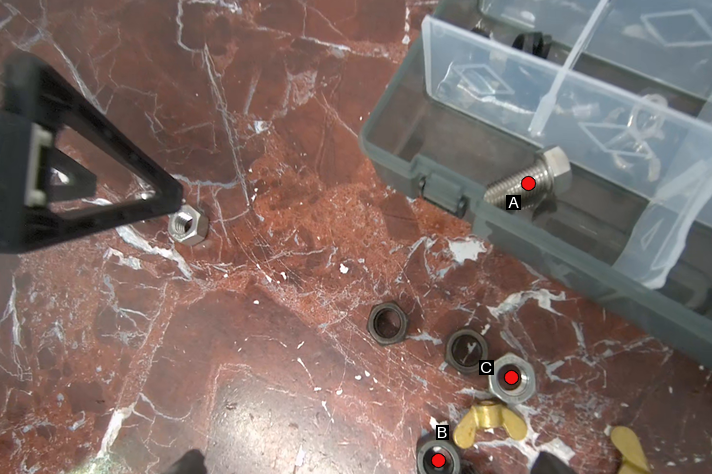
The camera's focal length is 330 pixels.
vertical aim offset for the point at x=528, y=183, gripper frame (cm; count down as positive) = -5.0
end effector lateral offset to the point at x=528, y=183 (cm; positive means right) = 9.5
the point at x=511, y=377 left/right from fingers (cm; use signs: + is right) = 8.6
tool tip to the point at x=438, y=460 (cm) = 11.3
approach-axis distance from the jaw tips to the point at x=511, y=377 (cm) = 8.2
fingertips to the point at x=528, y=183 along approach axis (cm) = 12.5
